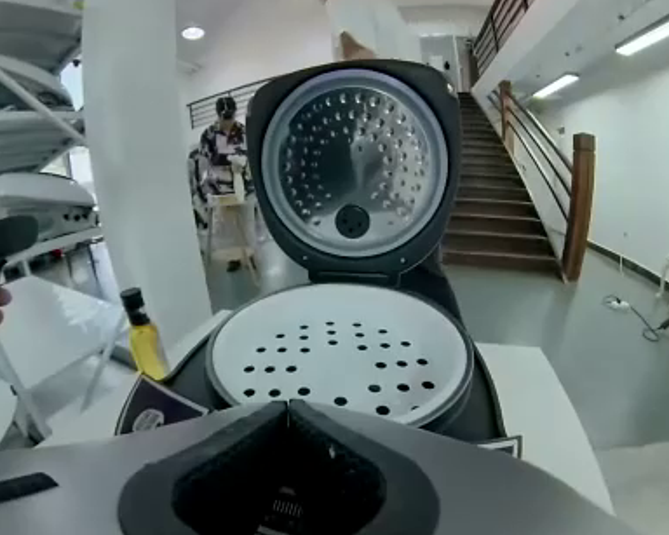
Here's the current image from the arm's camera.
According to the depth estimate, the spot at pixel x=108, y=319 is 0.888 m from the camera.
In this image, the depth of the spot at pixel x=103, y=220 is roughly 0.646 m.
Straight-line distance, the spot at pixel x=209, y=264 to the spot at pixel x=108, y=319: 1.936 m.
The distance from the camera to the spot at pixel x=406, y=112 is 0.289 m.
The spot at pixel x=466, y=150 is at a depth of 3.654 m.
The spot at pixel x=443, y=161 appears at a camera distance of 0.301 m.
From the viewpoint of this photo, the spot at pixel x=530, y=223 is 2.622 m away.
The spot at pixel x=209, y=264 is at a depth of 2.758 m.
